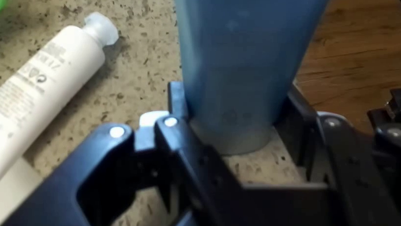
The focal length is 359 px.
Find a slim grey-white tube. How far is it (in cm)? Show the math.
Position in the image: (23, 101)
Endpoints: (8, 79), (49, 123)
Size in pixels = sqrt((49 - 8)^2 + (123 - 79)^2) = 60 px
Real size: about 3.1 cm
Distance from the camera = focal length * real size / size in pixels = 359 * 3.1 / 60 = 18.5 cm
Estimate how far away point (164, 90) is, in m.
0.205
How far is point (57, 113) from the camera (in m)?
0.199
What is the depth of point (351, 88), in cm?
126.5
